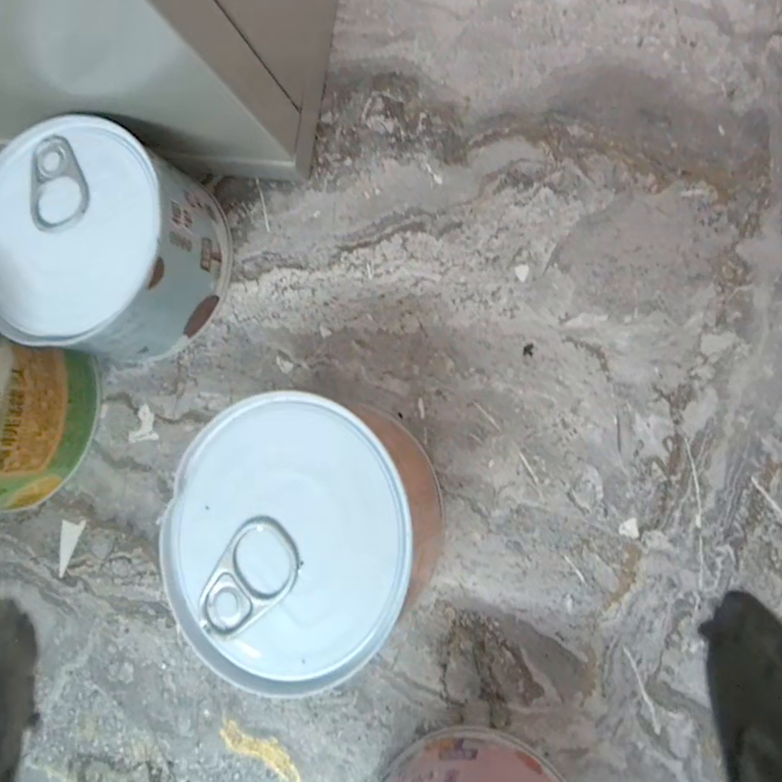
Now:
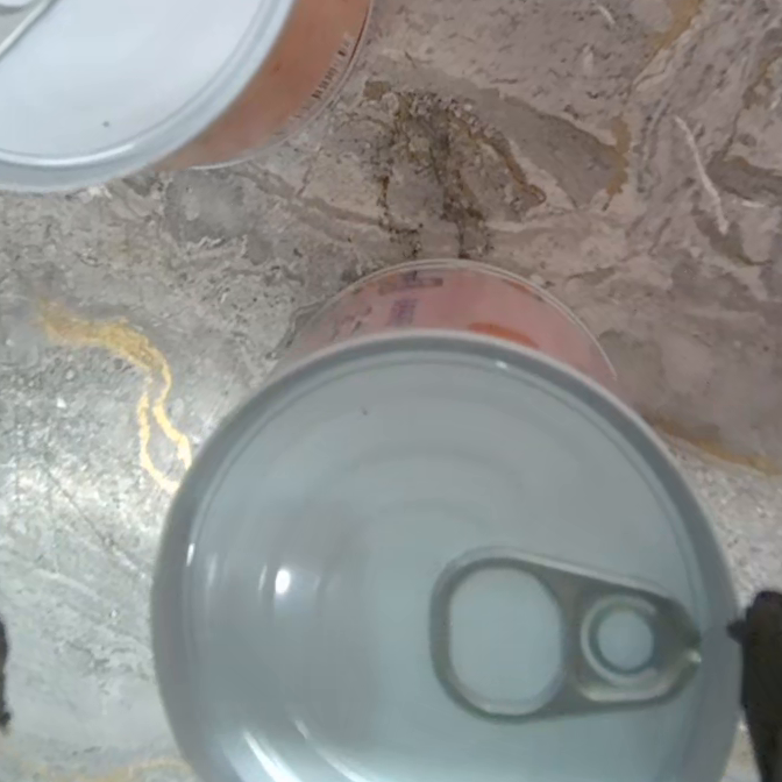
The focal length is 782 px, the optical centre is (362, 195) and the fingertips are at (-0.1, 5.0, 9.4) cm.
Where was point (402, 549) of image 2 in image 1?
out of view
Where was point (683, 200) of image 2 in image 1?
[630, 707]
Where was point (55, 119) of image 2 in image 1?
[277, 655]
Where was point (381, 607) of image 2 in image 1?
out of view
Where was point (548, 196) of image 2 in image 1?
[546, 691]
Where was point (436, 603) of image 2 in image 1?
out of view
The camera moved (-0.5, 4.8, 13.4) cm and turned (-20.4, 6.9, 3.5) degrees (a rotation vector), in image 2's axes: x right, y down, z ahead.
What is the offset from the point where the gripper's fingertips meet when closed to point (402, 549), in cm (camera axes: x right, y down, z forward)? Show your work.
Same point in image 1: out of view, so can't triangulate
Estimated depth: about 10.1 cm
Right of the camera: about 0.5 cm
Down from the camera: about 4.3 cm
Offset = (right, down, depth) - fingertips = (0.5, 4.3, 10.1) - (-0.1, 5.0, 9.4) = (0.6, -0.7, 0.7) cm
Is that point where the fingertips would close? maybe
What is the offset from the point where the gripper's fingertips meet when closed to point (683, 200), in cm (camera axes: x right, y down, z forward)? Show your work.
Same point in image 1: (630, 707)
Lens distortion: small
Without the rotation = (630, 707) rotated by (20.4, -6.9, -3.5) degrees = (517, 352)
Shift in x = 517 - 683 = -166 px
Pixels from centre = 517 - 362 = 155 px
Depth = (focal length * move right - pixels from centre * move ahead) / shift = (782 * (-0.5) - 155 * 13.4) / (-166) = (-391 - 2077) / (-166) = -2468 / (-166) = 14.9 cm
Right of the camera = (x - centre x) * depth / focal length = (683 - 362) * 14.9 / 782 = 6.1 cm
Down from the camera = (y - centre y) * depth / focal length = (200 - 195) * 14.9 / 782 = 0.1 cm
Offset = (right, down, depth) - fingertips = (6.1, 0.1, 14.9) - (-0.1, 5.0, 9.4) = (6.2, -4.9, 5.5) cm
Is that point where the fingertips would close? no
